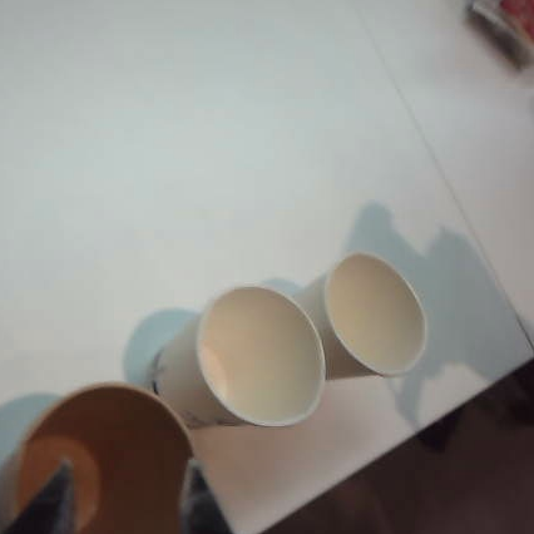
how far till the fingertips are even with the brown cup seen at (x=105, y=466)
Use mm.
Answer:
143 mm.
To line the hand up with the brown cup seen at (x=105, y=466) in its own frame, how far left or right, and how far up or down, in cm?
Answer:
Left 3.3 cm, down 15.9 cm.
